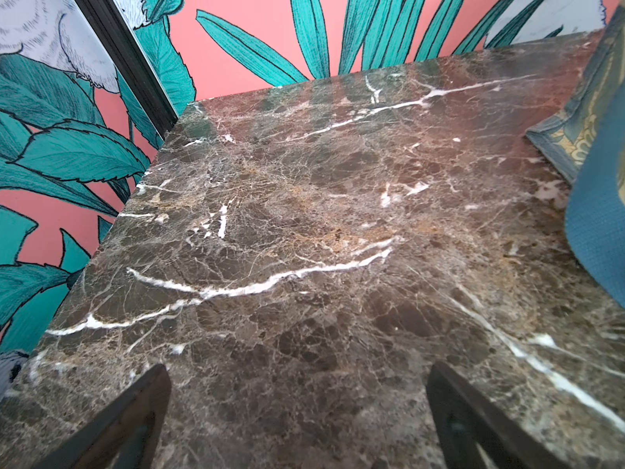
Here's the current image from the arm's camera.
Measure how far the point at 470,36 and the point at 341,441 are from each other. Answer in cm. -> 44.0 centimeters.
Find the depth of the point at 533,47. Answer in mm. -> 330 millimeters.
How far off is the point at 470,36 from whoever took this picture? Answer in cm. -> 34.5 centimeters.
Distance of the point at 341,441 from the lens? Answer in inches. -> 5.3 inches.
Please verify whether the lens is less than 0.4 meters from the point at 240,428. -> Yep.
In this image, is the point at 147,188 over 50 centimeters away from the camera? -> Nope.
